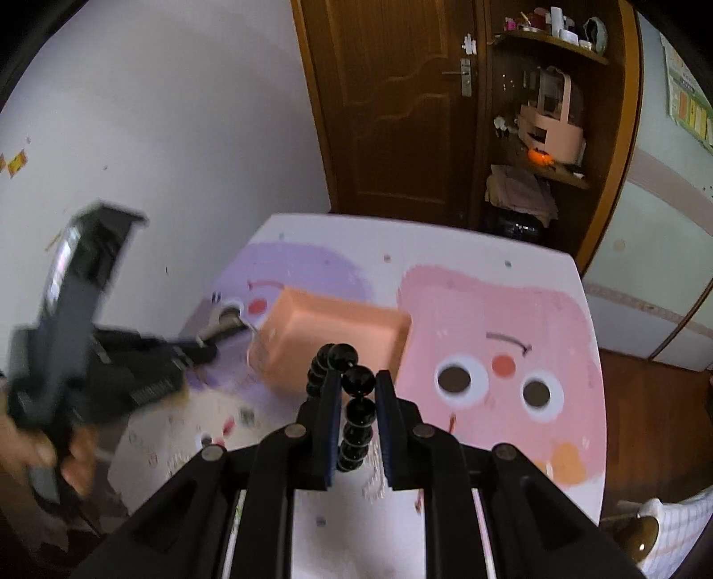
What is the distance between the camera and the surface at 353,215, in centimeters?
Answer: The surface at 353,215 sits about 170.8 centimeters away.
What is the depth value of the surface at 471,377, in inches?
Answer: Roughly 12.0 inches.
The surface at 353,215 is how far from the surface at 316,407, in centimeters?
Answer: About 173.3 centimeters.
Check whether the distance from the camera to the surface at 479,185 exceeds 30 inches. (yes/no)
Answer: Yes
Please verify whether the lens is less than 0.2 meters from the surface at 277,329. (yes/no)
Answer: No
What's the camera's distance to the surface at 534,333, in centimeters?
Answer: About 32.8 centimeters.
